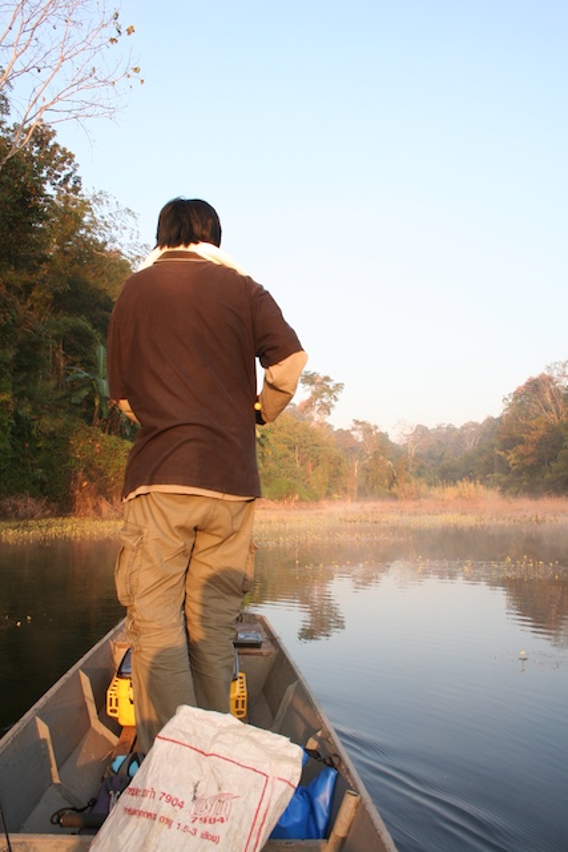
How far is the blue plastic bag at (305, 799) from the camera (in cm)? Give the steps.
Edge pixels: (332, 765), (289, 840)
Actual size ≈ 24.5 cm
Size in pixels = √((332 − 289)² + (840 − 765)²) = 86 px
Focal length ≈ 820 px
Distance = focal length × actual size ÷ size in pixels = 820 × 24.5 ÷ 86 = 233.6 cm
